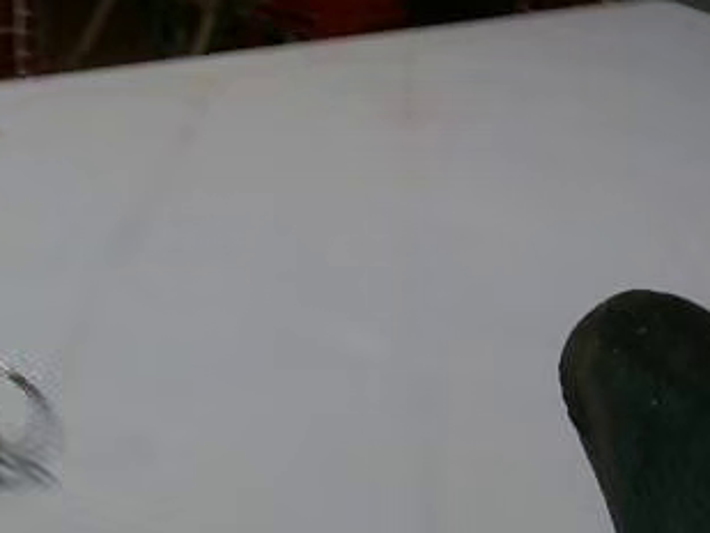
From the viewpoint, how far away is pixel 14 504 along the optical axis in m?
0.225

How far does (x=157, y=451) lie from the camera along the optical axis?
0.824ft

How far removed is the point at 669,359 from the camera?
0.291ft

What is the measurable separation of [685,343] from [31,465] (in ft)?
0.634

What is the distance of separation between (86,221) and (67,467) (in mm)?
143

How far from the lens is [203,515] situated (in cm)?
23.4

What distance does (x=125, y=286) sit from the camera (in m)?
0.324

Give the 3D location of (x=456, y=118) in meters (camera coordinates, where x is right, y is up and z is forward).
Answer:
(0.052, 0.080, 0.519)

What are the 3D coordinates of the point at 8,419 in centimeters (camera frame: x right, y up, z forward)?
(-9.8, -4.3, 25.1)

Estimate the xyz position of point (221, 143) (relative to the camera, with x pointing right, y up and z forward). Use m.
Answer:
(-0.065, 0.059, 0.447)

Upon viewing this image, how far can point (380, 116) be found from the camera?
1.663ft

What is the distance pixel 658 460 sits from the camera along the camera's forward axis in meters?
0.087

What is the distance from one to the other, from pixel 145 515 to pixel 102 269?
12.4 centimetres

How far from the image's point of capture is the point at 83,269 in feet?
1.079

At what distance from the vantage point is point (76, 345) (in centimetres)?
28.7

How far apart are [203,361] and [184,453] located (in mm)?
44

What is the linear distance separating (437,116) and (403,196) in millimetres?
111
